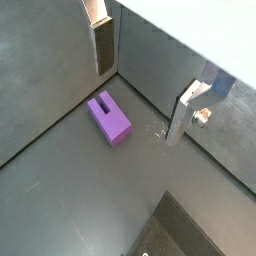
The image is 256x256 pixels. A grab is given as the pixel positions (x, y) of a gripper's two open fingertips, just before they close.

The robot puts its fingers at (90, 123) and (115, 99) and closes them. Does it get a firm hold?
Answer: Yes

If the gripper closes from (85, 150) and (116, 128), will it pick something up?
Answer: No

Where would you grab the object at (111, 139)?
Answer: [[95, 129], [121, 109]]

